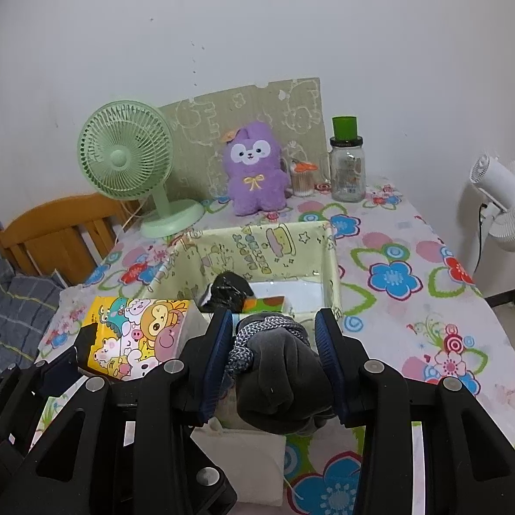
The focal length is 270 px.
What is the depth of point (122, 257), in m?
0.529
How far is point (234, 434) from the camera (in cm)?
19.1
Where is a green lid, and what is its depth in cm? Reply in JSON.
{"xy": [343, 124], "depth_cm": 48.5}
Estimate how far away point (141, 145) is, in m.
0.433
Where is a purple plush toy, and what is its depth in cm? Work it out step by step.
Pixel: (257, 185)
Opposite edges: (226, 171), (280, 164)
Span in pixels = √((280 - 226)² + (171 - 164)²) = 54 px
Physical span ≈ 12.3 cm
Distance from the camera = focal length · physical span / span in pixels = 270 · 12.3 / 54 = 61.5 cm
